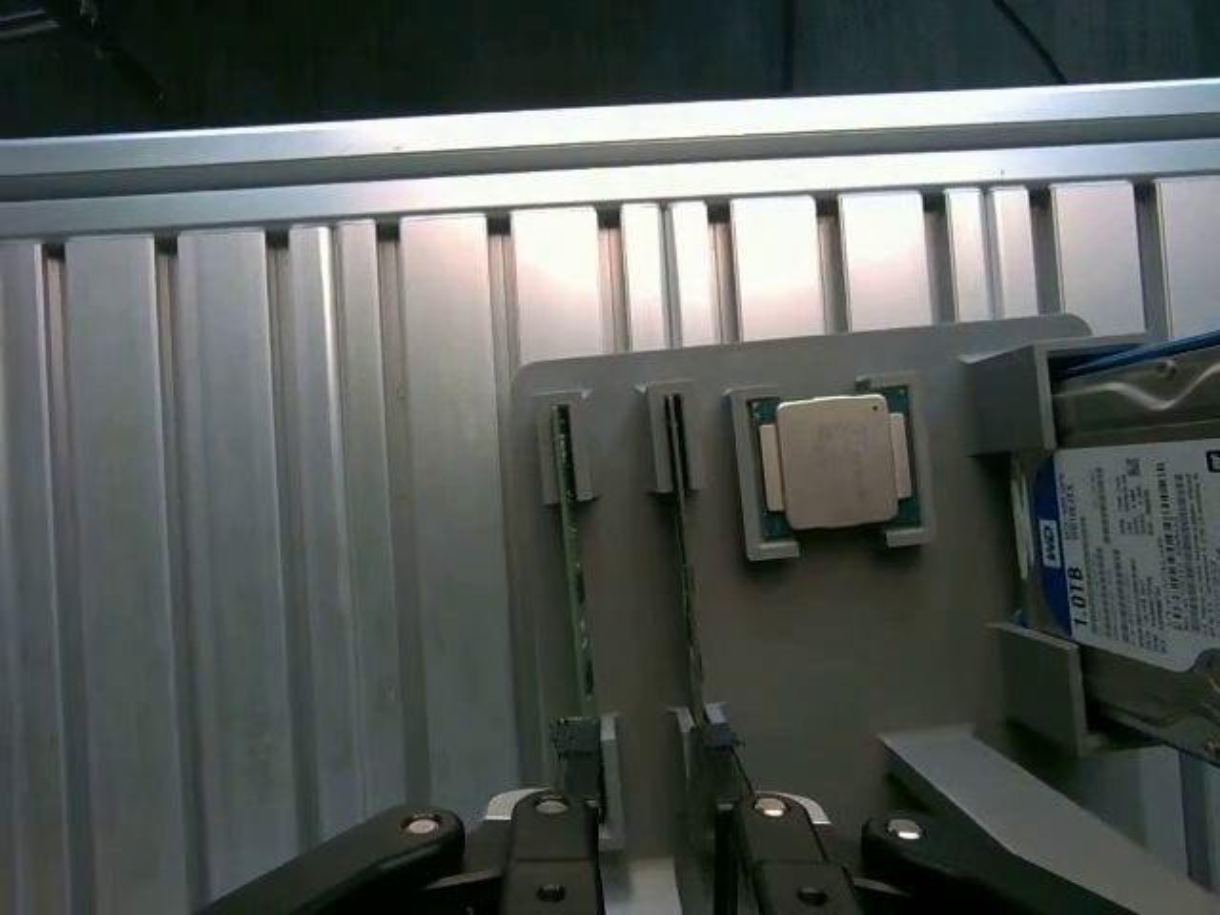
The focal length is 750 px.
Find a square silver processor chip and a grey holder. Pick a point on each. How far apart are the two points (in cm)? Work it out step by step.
Square silver processor chip: pixel (839, 464), depth ≈ 24.8 cm
Grey holder: pixel (801, 650), depth ≈ 25.9 cm
Offset across the image ≈ 6.5 cm
Depth offset = 25.9 - 24.8 = 1.1 cm
Total distance = sqrt(offset across the image^2 + depth offset^2) = sqrt(6.5^2 + 1.1^2) = 6.6 cm
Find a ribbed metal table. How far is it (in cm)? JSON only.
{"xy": [250, 574], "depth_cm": 26.4}
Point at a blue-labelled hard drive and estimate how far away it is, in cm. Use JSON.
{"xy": [1135, 544], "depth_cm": 20.0}
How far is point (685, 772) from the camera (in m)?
0.256
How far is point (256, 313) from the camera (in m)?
0.267
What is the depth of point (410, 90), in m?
1.120
